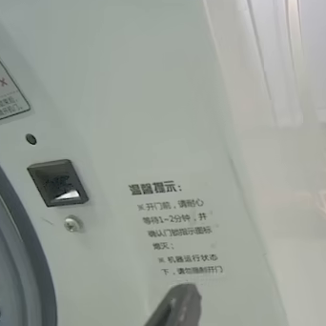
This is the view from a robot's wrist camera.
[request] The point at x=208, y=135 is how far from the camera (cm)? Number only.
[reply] 18.2
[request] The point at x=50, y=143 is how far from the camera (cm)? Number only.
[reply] 23.6
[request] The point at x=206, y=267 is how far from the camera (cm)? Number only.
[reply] 21.0
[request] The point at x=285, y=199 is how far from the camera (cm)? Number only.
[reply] 22.4
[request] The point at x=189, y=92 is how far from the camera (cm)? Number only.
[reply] 17.7
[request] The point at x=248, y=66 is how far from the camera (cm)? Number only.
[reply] 19.2
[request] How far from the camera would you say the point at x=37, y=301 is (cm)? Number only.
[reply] 29.5
